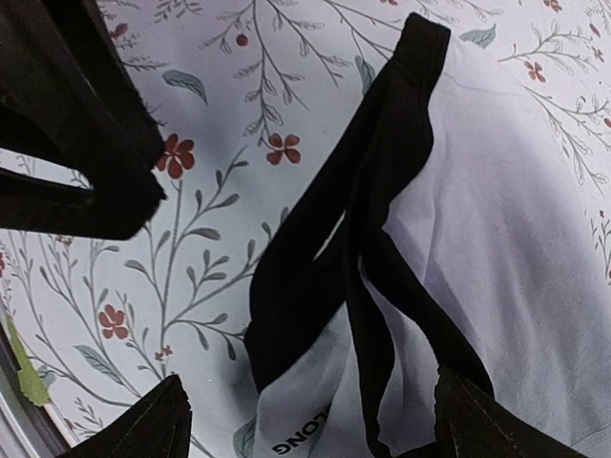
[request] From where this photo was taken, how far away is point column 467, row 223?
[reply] Point column 467, row 223 sits 11.0cm from the camera.
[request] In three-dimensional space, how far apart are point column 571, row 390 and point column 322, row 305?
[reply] Between point column 571, row 390 and point column 322, row 305, the distance is 11.9cm.
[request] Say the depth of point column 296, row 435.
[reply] Point column 296, row 435 lies at roughly 9.8cm from the camera.
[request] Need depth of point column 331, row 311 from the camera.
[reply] By my estimate, point column 331, row 311 is 10.5cm from the camera.
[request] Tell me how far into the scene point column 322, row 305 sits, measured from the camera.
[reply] In camera coordinates, point column 322, row 305 has a depth of 10.5cm.
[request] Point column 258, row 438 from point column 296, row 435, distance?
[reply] The actual distance between point column 258, row 438 and point column 296, row 435 is close to 1.4cm.
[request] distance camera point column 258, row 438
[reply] Relative to the camera, point column 258, row 438 sits at a depth of 9.8cm.
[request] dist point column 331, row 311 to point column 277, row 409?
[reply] Taking depth into account, point column 331, row 311 and point column 277, row 409 are 3.8cm apart.
